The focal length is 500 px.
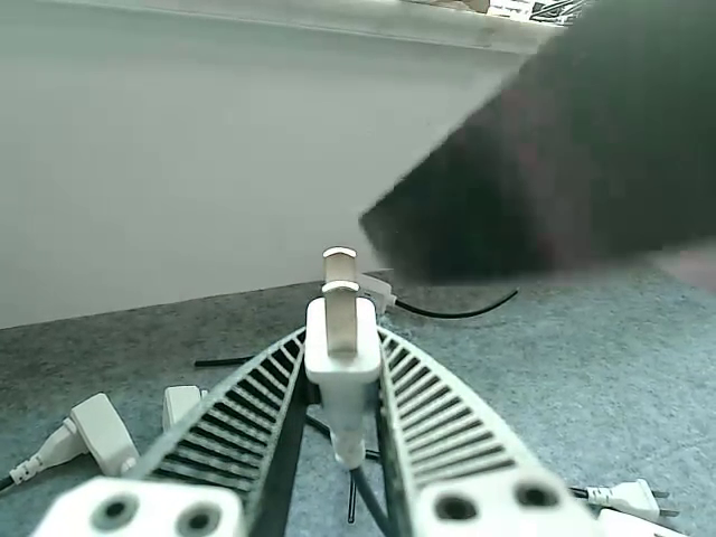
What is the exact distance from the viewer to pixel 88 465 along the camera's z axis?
0.29m

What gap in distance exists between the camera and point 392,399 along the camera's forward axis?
0.10 m

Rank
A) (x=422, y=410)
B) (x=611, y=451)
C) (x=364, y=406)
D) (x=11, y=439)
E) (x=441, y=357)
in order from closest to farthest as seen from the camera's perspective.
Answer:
(x=422, y=410), (x=364, y=406), (x=11, y=439), (x=611, y=451), (x=441, y=357)

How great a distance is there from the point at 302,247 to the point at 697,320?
42.4 centimetres

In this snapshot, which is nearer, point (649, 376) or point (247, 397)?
point (247, 397)

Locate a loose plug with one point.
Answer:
[627,495]

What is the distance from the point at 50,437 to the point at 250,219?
0.23 meters

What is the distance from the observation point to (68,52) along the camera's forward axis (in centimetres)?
33.0

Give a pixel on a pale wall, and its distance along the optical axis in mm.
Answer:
(169,168), 396 mm

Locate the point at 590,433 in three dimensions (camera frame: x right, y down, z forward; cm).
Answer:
(16.7, 11.9, 36.6)

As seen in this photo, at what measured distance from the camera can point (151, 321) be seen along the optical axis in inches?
16.53

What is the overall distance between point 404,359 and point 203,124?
33.5 cm

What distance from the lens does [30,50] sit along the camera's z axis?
320 mm

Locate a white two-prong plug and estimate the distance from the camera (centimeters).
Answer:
[338,329], 11.1 centimeters

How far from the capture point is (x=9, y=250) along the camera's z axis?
1.206 ft

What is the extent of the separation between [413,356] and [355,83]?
37.1cm

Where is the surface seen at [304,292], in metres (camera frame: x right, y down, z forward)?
(-0.052, 0.024, 0.489)

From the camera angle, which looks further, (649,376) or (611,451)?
(649,376)

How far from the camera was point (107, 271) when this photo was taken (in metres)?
0.41

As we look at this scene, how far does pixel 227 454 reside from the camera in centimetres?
8.7
